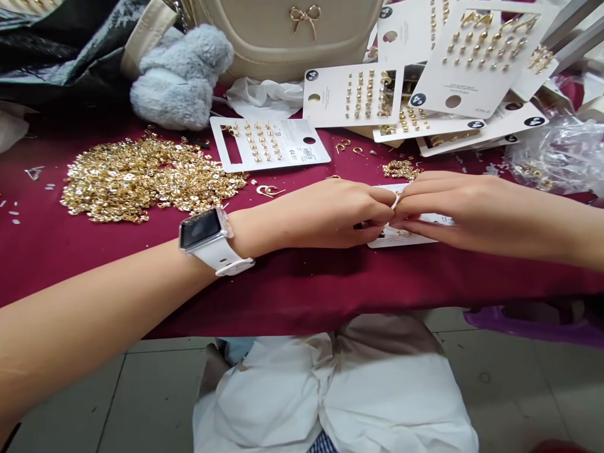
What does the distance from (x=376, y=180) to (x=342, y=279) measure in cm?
14.5

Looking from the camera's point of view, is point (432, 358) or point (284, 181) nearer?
point (284, 181)

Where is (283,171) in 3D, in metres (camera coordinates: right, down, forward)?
(-0.019, -0.076, 0.206)

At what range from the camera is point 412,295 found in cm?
16.7

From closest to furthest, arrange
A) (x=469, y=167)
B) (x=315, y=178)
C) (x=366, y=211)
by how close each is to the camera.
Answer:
(x=366, y=211) → (x=315, y=178) → (x=469, y=167)

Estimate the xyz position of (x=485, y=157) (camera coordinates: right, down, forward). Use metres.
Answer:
(0.242, -0.122, 0.244)

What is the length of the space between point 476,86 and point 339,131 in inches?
5.46

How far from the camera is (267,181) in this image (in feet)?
0.660

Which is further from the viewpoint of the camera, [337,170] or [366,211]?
[337,170]

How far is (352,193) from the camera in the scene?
125mm

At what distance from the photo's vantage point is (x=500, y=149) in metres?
0.254

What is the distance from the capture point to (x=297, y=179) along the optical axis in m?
0.204

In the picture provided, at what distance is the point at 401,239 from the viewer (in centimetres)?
18.1

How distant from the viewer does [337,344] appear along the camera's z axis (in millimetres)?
287

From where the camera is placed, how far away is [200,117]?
0.193 metres

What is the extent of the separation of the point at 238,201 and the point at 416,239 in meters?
0.173

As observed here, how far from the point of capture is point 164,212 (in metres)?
0.179

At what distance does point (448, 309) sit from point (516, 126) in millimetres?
1043

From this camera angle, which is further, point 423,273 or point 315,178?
point 315,178

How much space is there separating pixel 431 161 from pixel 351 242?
190mm

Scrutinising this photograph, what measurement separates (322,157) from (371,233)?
4.71 inches

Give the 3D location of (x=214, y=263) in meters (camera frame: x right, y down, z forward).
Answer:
(-0.049, 0.027, 0.116)

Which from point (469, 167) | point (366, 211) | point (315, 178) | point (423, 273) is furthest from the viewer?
point (469, 167)
